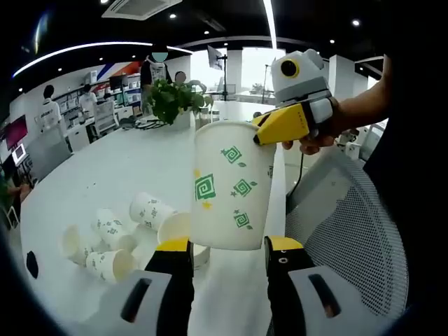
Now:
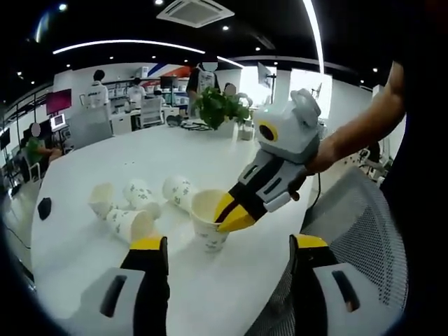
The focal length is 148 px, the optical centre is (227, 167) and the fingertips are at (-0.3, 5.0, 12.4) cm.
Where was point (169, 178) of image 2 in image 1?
[133, 201]
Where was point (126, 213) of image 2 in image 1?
[103, 257]
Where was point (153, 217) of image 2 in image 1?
[130, 249]
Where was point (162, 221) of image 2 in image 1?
[141, 250]
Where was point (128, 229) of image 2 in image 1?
[111, 275]
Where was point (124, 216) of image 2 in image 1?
[103, 262]
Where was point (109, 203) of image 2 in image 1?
[83, 250]
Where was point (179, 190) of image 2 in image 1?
[147, 213]
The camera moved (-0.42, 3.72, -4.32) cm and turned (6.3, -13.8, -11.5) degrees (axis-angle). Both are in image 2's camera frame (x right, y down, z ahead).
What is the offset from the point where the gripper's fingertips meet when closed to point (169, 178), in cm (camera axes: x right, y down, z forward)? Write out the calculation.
Same point in image 1: (133, 201)
Lens distortion: significant, but it mostly cancels in the depth
With the camera's turn undone = (133, 201) rotated by (-6.3, 13.8, 11.5) degrees = (170, 199)
Shift in y = 199 - 178 = 21 px
Pixels from centre = 199 - 167 = 32 px
Depth = (focal length * move down - pixels from centre * move ahead) / shift = (148 * 3.72 - 32 * (-4.32)) / 21 = (550.56 - (-138.24)) / 21 = 688.8 / 21 = 32.8 cm
Right of the camera ≈ -13.7 cm
Down from the camera ≈ 2.5 cm
Offset = (right, down, depth) - fingertips = (-13.7, 2.5, 32.8) - (-0.3, 5.0, 12.4) = (-13.4, -2.5, 20.4) cm
Between the fingers? no
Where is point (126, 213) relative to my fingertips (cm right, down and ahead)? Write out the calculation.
Same point in image 1: (103, 257)
Lens distortion: too large to triangulate
Depth by eye ≈ 20.6 cm
Right of the camera ≈ -17.7 cm
Down from the camera ≈ 8.0 cm
Offset = (right, down, depth) - fingertips = (-17.7, 8.0, 20.6) - (-0.3, 5.0, 12.4) = (-17.4, 3.0, 8.2) cm
Between the fingers? no
